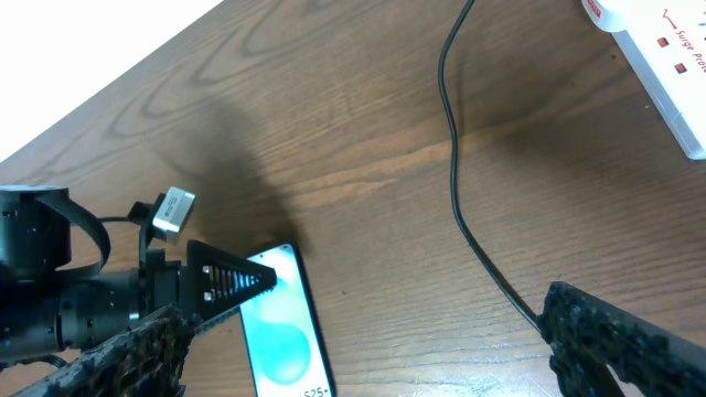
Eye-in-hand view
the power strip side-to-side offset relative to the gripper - 20.9 cm to the right
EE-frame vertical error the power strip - 7.6 cm up
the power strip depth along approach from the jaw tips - 19.9 cm
